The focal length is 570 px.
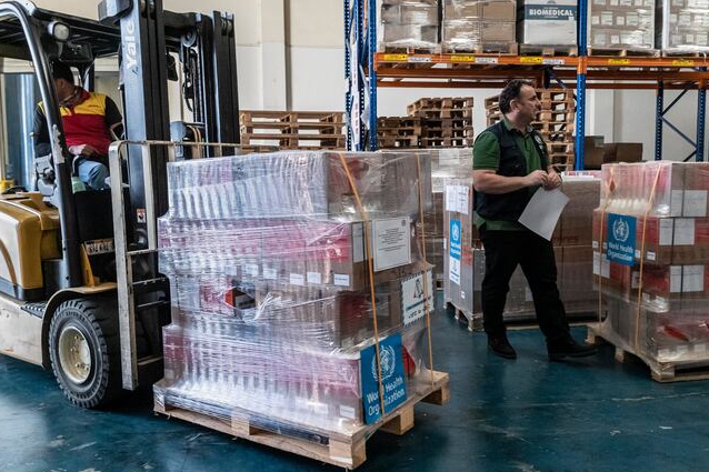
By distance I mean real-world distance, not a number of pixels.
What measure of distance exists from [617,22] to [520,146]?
3.07m

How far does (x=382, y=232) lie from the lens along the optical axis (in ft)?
9.07

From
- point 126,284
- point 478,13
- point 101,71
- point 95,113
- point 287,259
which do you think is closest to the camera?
point 287,259

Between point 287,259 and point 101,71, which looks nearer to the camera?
point 287,259

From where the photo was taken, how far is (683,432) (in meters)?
3.06

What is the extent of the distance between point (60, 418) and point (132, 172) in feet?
5.07

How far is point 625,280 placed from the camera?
4.13m

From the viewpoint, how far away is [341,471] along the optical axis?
277 centimetres

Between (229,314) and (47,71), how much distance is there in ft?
6.02

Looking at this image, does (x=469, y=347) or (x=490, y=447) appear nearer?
(x=490, y=447)

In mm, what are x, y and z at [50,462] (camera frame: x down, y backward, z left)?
(1141, -2983, 1529)

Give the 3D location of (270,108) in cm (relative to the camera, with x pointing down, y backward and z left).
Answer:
(-251, -1113, 164)

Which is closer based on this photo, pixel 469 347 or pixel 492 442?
pixel 492 442

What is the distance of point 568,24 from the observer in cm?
593

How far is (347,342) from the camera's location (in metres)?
2.69

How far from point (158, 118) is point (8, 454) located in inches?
80.8

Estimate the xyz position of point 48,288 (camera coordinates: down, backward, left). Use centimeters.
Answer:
(35, -392, 205)

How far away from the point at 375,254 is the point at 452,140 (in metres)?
5.30

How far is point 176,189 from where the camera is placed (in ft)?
10.7

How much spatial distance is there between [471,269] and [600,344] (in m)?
1.24

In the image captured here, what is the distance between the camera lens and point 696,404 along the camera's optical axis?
343cm

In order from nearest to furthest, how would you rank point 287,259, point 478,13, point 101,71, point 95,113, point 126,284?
point 287,259, point 126,284, point 95,113, point 478,13, point 101,71

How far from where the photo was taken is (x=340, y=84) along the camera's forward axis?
449 inches
